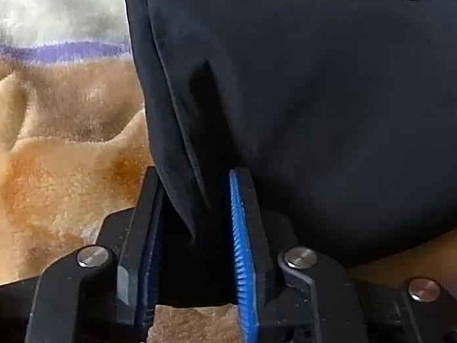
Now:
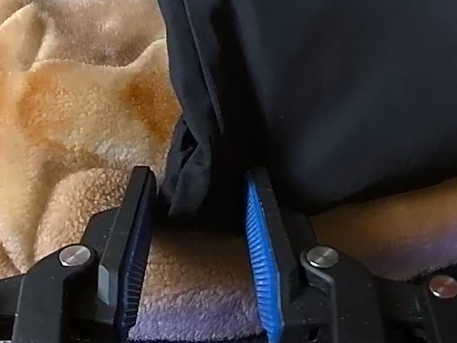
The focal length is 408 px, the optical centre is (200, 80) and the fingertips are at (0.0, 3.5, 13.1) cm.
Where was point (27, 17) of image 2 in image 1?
[9, 89]
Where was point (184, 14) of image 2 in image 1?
[164, 83]
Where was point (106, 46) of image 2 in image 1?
[91, 118]
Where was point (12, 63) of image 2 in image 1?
out of view
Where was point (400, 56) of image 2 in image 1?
[397, 117]
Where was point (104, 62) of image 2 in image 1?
[88, 138]
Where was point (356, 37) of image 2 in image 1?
[351, 101]
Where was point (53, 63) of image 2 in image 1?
[36, 142]
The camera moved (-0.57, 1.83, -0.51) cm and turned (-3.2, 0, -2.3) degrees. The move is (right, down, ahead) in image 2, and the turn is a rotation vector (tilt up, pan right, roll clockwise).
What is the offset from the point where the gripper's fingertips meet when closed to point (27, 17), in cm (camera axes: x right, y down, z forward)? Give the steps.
In image 1: (9, 89)
Lens distortion: too large to triangulate
Depth by eye ≈ 15.8 cm
Right of the camera ≈ -7.2 cm
Down from the camera ≈ -2.6 cm
Offset = (right, down, depth) - fingertips = (-7.2, -2.6, 15.8) - (0.0, 3.5, 13.1) = (-7.2, -6.1, 2.7) cm
Would the fingertips close on that exact spot? no
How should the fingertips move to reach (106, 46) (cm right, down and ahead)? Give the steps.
In image 1: (91, 118)
Lens distortion: small
With the camera's turn undone = (91, 118) rotated by (3.2, 0, 2.3) degrees = (90, 91)
Disparity in y = 91 - 46 = 45 px
Pixels from centre = 91 - 80 = 11 px
Depth = (focal length * move down - pixels from centre * move ahead) / disparity = (408 * 1.83 - 11 * (-0.51)) / 45 = (746.64 - (-5.61)) / 45 = 752.25 / 45 = 16.7 cm
Right of the camera = (x - centre x) * depth / focal length = (106 - 200) * 16.7 / 408 = -3.8 cm
Down from the camera = (y - centre y) * depth / focal length = (46 - 80) * 16.7 / 408 = -1.4 cm
Offset = (right, down, depth) - fingertips = (-3.8, -1.4, 16.7) - (0.0, 3.5, 13.1) = (-3.8, -4.9, 3.6) cm
Would the fingertips close on that exact spot? no
